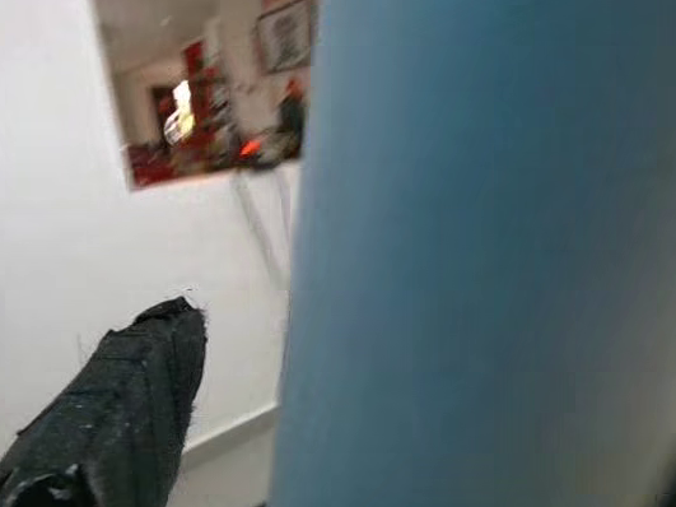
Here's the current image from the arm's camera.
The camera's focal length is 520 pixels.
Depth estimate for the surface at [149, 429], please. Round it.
7 cm
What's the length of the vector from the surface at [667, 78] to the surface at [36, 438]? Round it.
8 cm
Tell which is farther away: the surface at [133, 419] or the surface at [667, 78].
The surface at [133, 419]
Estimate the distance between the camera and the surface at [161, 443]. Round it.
8 cm
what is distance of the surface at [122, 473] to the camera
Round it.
7 cm
